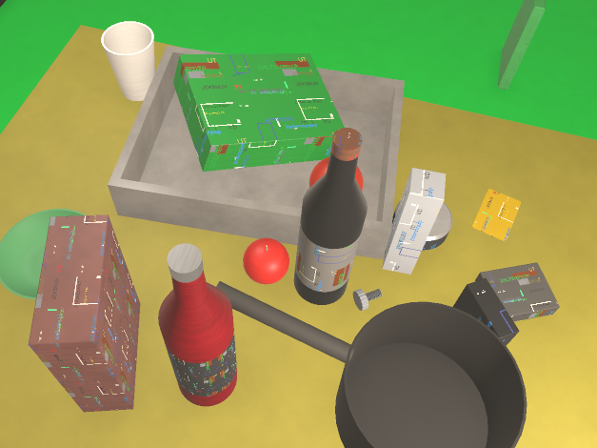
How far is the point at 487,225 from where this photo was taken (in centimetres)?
92.2

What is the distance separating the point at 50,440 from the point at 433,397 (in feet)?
1.556

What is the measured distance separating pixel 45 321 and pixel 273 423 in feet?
1.029

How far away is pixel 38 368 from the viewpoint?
75.5 cm

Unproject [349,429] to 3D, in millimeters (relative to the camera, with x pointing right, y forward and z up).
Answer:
(57, 666, -229)

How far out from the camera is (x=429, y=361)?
2.591 ft

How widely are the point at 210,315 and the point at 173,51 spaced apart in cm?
57.2

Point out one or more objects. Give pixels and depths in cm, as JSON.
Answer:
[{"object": "card", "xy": [496, 214], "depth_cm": 93.4}, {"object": "box", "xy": [87, 314], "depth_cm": 56.9}, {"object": "cup", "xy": [130, 66], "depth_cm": 94.8}]

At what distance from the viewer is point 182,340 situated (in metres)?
0.582

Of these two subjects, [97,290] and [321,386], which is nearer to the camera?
[97,290]

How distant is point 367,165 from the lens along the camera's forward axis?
97.1 cm

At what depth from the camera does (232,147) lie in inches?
31.11

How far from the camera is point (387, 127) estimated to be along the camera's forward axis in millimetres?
1002

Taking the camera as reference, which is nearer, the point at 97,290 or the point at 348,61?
the point at 97,290

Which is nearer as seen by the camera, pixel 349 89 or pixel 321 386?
pixel 321 386

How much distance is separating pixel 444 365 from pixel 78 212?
0.553m

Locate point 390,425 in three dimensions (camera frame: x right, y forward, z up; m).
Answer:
(0.114, 0.740, -0.249)

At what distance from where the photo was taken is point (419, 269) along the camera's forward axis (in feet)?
2.861
